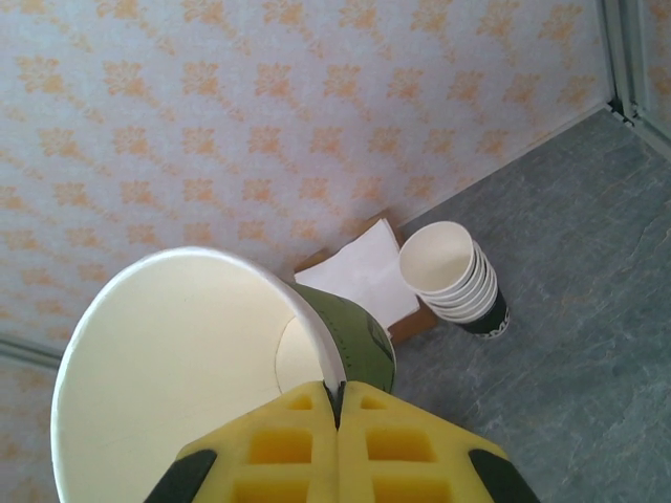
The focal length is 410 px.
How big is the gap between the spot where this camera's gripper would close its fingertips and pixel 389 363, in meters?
0.062

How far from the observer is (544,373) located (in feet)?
1.657

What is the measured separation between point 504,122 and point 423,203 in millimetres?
194

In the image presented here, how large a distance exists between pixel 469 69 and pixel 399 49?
112mm

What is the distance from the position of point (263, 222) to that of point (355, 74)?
0.998ft

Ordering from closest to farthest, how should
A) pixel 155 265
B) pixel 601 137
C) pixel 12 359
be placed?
pixel 155 265 → pixel 601 137 → pixel 12 359

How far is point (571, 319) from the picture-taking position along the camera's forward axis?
0.517 meters

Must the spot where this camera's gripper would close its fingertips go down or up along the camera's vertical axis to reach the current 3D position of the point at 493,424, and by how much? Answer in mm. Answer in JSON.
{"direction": "down", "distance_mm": 186}

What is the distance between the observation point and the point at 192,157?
2.025 ft

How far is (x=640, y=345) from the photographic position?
1.521ft

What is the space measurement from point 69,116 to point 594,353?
2.402ft

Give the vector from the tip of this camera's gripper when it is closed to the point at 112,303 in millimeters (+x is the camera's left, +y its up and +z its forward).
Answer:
(66, 19, 25)

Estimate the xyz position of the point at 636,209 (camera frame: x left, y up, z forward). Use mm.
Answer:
(-394, 52, 538)

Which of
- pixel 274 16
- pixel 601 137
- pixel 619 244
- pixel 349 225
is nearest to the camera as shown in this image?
pixel 274 16

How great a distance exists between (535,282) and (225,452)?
0.582 metres

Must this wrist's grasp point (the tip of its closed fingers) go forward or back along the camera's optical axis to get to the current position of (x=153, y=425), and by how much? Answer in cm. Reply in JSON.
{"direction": "forward", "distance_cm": 4.2}

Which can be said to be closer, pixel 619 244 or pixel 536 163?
pixel 619 244

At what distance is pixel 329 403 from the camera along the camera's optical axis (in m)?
0.079

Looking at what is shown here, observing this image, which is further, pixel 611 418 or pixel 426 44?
pixel 426 44

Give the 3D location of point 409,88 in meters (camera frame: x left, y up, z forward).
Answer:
(-0.101, 0.233, 0.595)

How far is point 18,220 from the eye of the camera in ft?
2.124

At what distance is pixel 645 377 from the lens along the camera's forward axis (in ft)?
1.463

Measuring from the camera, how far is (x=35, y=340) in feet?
2.857

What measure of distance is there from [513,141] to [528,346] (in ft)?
1.160

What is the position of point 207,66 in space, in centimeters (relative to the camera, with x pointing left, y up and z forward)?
(17.1, 23.4, 52.5)

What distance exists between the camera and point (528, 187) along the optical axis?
0.648 meters

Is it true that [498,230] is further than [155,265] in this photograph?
Yes
